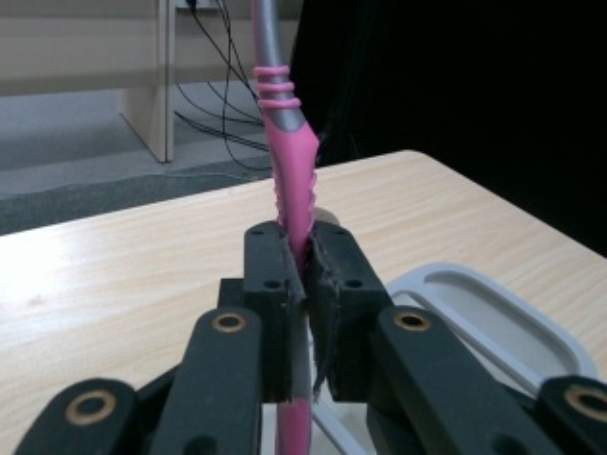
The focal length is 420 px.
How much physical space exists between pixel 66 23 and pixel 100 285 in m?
1.329

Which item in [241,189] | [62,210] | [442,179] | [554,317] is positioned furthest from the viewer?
[62,210]

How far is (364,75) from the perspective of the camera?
117.7 cm

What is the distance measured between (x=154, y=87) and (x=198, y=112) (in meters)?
0.509

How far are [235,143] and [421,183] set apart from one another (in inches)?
64.53

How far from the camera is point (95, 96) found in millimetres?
2199

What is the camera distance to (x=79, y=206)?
1.437 metres

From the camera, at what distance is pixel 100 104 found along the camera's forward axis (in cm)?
214.3

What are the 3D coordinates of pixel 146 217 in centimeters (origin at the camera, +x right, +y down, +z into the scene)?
(-14.6, -0.9, 37.7)

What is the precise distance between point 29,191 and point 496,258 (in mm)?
1575

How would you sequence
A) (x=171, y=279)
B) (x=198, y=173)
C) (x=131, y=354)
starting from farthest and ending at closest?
1. (x=198, y=173)
2. (x=171, y=279)
3. (x=131, y=354)

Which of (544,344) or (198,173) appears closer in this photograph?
(544,344)

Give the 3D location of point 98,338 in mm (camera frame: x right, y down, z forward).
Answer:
(-136, 74, 264)

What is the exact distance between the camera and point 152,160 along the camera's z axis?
179.2cm

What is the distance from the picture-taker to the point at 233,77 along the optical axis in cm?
173.1

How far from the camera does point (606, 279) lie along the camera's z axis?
43.1 centimetres

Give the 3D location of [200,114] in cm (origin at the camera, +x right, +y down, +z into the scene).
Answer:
(-53.8, -59.2, 213.3)

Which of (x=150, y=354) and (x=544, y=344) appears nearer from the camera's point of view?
(x=544, y=344)

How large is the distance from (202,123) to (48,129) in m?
0.728

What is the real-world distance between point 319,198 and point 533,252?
223 mm

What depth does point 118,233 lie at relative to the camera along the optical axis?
1.151 ft

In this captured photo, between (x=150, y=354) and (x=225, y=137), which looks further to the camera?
(x=225, y=137)

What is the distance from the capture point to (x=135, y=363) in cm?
25.5
